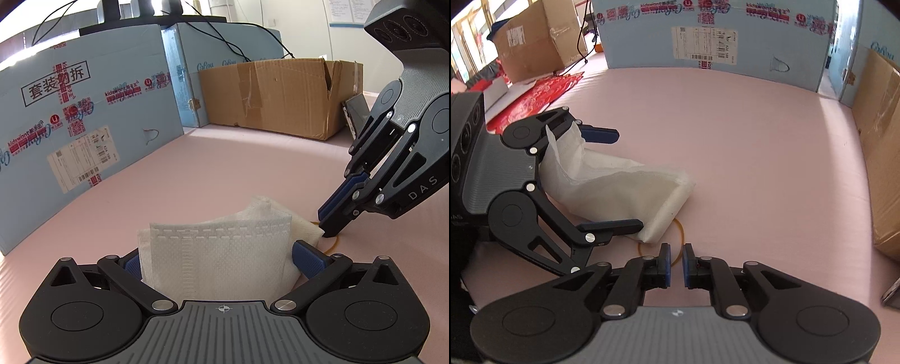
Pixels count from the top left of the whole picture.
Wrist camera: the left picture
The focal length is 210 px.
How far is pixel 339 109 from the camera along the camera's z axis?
290 mm

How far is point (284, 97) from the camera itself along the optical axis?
0.323m

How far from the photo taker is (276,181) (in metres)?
0.250

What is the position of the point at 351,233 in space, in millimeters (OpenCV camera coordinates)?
(112, 36, 160)

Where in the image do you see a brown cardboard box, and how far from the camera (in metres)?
(280, 95), 0.327 metres

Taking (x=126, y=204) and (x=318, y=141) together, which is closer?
(x=126, y=204)

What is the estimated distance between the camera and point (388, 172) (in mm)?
101

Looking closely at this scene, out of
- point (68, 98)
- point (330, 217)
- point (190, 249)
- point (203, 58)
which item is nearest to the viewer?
point (190, 249)

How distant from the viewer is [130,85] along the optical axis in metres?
0.337

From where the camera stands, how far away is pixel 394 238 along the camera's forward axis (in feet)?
0.458

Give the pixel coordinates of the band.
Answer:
(333, 245)

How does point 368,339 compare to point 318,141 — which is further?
point 318,141

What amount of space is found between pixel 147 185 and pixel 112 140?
0.448 feet

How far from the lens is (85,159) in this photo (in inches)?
12.16

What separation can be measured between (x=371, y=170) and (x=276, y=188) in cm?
11.4

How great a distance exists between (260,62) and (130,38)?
0.261m

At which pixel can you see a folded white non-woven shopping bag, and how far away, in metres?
(219, 252), 0.107 metres

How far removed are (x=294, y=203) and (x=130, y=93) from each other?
352 millimetres

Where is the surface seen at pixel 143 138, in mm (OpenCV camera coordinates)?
(-167, -111, 395)

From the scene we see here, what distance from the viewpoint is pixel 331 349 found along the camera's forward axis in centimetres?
3.6

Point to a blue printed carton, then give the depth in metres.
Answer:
(84,117), 0.288 metres
